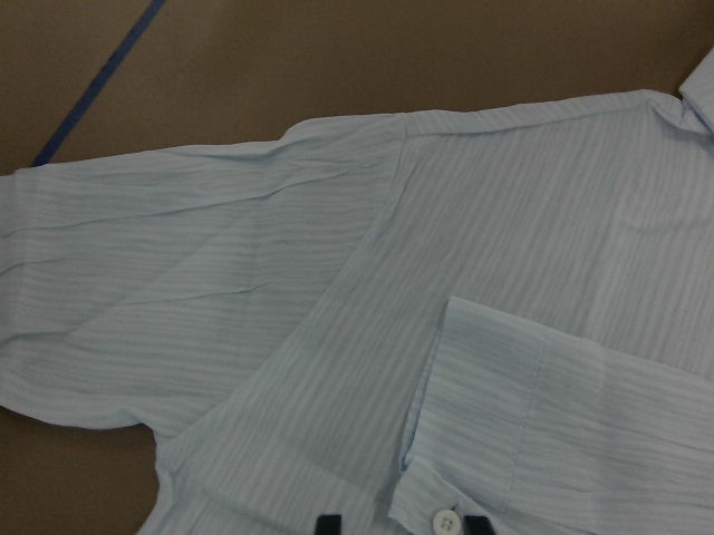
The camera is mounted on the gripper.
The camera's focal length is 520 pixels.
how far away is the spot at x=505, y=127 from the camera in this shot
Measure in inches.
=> about 12.0 in
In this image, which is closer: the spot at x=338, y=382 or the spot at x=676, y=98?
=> the spot at x=338, y=382
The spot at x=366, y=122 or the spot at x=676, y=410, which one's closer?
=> the spot at x=676, y=410
